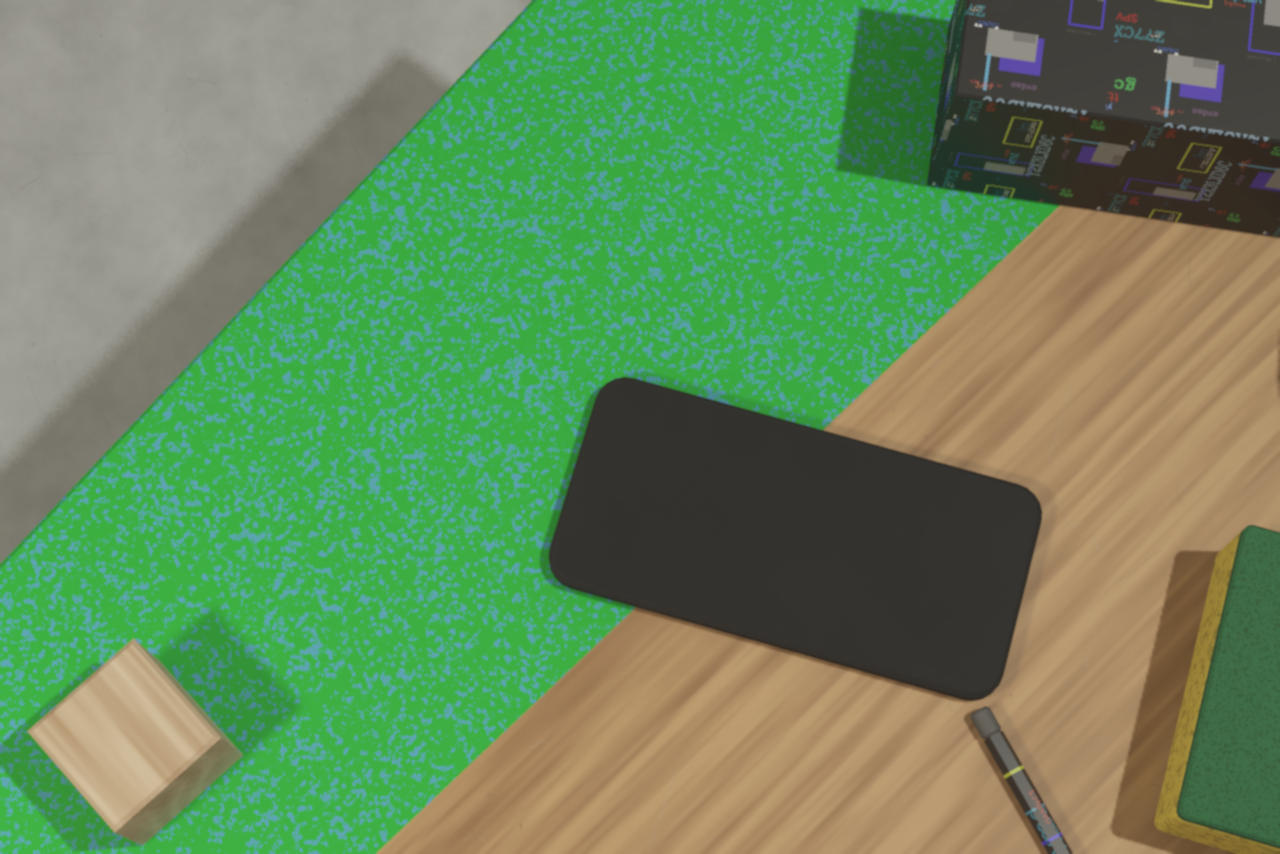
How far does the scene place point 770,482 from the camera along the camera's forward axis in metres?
0.75

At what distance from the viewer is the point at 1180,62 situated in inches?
28.38

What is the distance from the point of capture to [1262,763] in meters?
0.70

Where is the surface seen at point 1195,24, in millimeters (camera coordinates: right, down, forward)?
(176, -128, 724)

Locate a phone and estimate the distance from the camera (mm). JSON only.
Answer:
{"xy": [797, 538], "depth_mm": 748}

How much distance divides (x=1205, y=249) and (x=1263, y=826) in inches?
8.04

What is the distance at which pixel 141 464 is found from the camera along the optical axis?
2.511 ft

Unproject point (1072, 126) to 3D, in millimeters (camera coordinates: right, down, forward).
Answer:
(138, -96, 727)

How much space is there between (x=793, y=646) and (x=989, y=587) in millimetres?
67

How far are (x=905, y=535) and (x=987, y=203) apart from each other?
0.410 ft

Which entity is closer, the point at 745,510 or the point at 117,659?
the point at 117,659

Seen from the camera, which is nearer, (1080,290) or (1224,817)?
(1224,817)

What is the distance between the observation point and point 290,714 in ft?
2.43

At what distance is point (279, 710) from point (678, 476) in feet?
0.49

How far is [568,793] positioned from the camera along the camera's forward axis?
28.90 inches

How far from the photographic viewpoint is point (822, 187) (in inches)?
31.18

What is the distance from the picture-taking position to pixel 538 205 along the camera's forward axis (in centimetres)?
79.1
